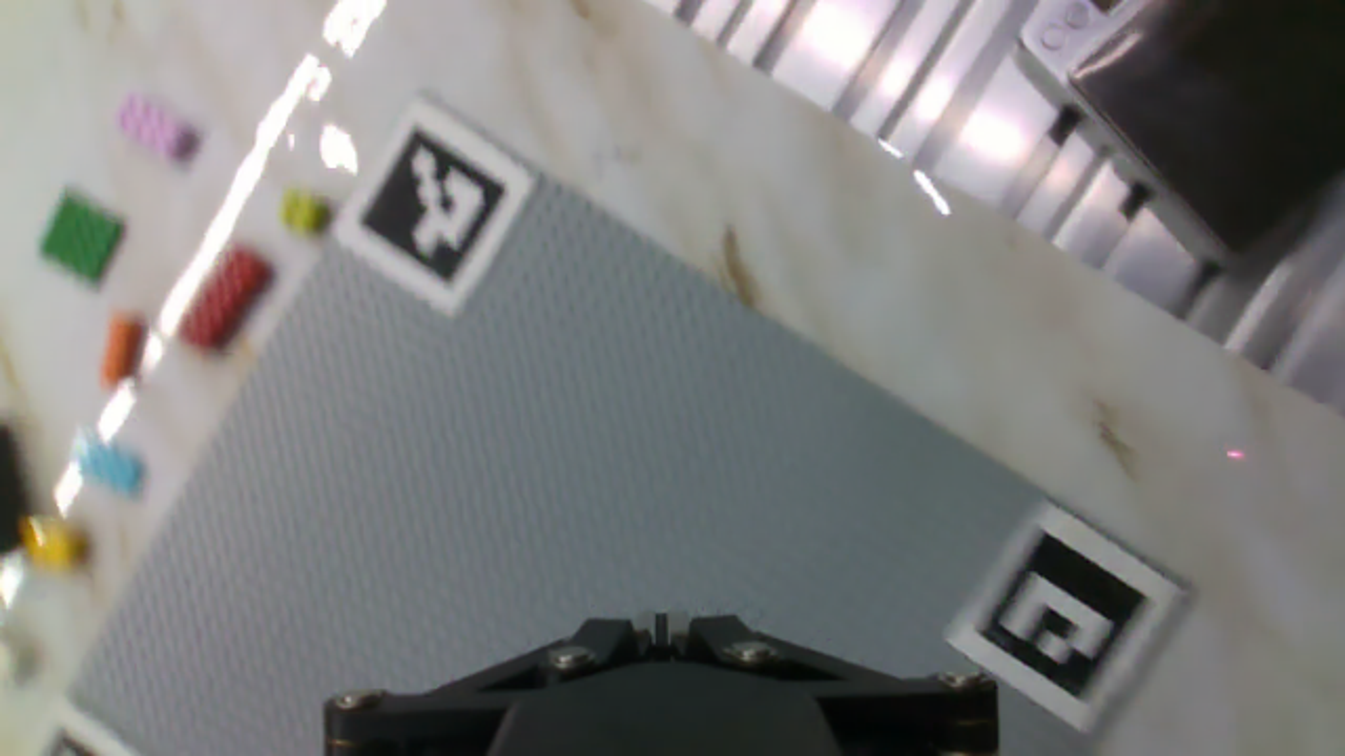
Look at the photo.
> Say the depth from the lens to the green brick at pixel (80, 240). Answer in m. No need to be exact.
about 0.43 metres
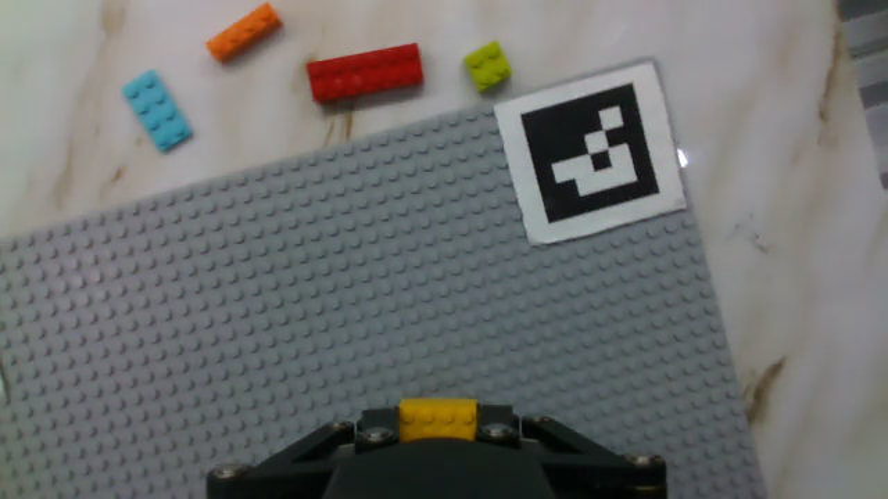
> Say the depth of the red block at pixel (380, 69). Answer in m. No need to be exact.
about 0.27 metres
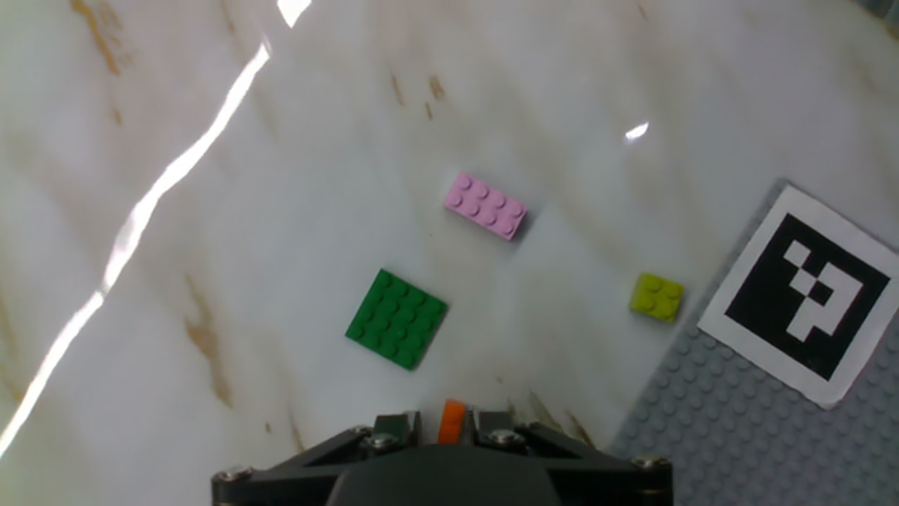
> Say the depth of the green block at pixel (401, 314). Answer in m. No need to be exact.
about 0.26 metres
